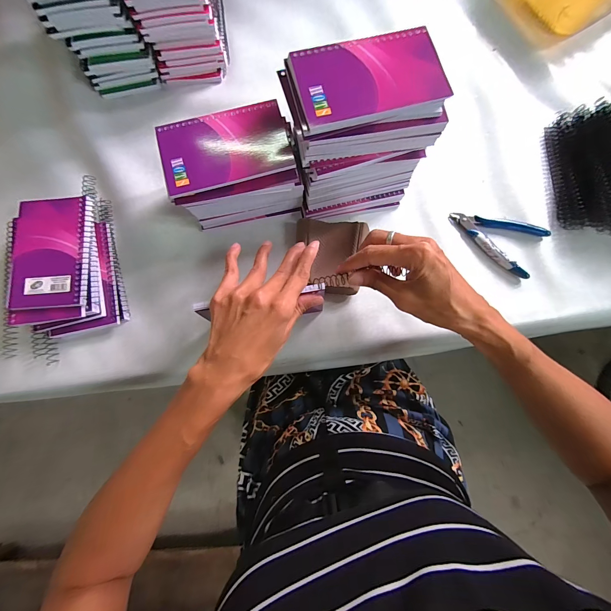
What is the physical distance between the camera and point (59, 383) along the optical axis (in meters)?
0.349

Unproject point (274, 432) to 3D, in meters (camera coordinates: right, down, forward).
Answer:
(-0.046, 0.190, 0.433)

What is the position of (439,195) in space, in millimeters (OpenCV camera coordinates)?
(178, -146, 387)

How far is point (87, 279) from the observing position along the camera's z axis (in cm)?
33.4

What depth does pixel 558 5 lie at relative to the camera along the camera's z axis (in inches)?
16.03

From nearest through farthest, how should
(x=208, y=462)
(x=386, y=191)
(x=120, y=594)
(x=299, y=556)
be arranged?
1. (x=299, y=556)
2. (x=120, y=594)
3. (x=386, y=191)
4. (x=208, y=462)

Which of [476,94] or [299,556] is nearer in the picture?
[299,556]

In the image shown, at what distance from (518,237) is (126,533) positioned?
522 millimetres

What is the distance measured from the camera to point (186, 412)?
0.247m

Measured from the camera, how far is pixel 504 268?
0.366m

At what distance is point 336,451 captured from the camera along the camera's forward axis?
12.84 inches

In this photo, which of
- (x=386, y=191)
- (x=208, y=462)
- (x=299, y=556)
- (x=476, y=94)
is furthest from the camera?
(x=208, y=462)

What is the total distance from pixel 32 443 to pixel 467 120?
185.4cm

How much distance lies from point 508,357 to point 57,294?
18.37 inches

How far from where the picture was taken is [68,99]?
1.350 ft

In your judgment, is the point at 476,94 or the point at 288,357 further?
the point at 476,94

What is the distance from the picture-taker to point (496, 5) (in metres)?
0.437

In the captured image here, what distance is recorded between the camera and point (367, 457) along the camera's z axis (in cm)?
33.8

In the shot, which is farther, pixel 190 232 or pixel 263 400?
pixel 263 400

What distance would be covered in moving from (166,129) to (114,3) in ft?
0.584

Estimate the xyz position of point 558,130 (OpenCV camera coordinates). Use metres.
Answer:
(0.340, -0.235, 0.391)

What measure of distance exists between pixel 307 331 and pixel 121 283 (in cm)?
24.0

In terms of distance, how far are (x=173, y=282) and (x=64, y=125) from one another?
11.03 inches
